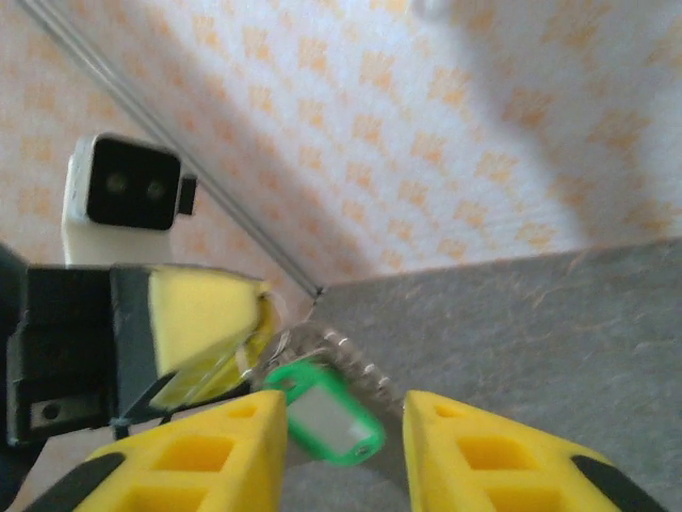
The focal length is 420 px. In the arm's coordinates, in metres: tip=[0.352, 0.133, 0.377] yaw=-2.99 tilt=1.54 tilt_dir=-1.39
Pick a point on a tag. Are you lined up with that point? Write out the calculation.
Tag: pixel (333, 426)
Where the gripper would land if it went straight down: below the image
Offset right in the image ≈ -0.026 m
Offset up in the image ≈ 0.026 m
Image right, in the arm's axes = (cos(yaw), sin(yaw)) = (cos(-2.99), sin(-2.99)) = (-0.989, -0.151)
Image up, in the arm's axes = (-sin(yaw), cos(yaw)) = (0.151, -0.989)
Move = offset right · image right + offset up · image up = -0.026 · (-0.989, -0.151) + 0.026 · (0.151, -0.989) = (0.030, -0.022) m
New position = tip + move = (0.352, 0.133) + (0.030, -0.022) = (0.382, 0.111) m
Distance to move = √(0.030² + (-0.022)²) = 0.037 m
Lined up (within 0.02 m)? 0.037 ≥ 0.02, so no
